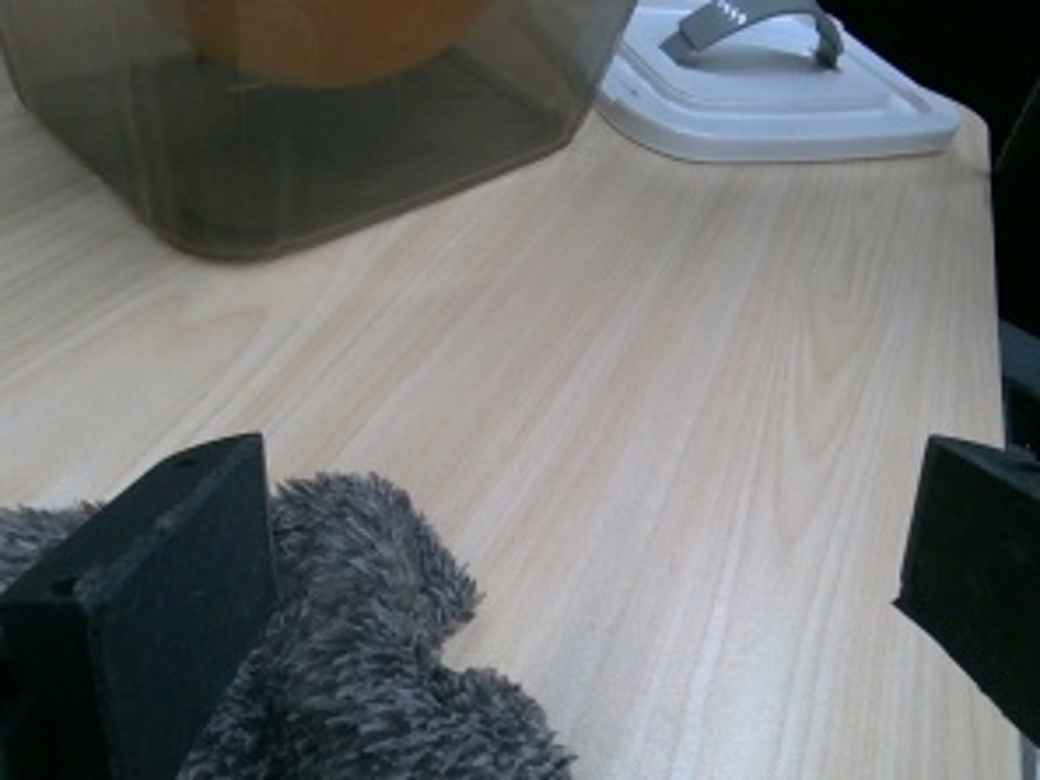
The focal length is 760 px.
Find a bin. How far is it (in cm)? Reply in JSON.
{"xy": [134, 159], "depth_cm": 22.0}
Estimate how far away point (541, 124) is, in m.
0.30
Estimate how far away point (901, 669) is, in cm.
19.8
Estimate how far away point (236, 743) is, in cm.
11.4
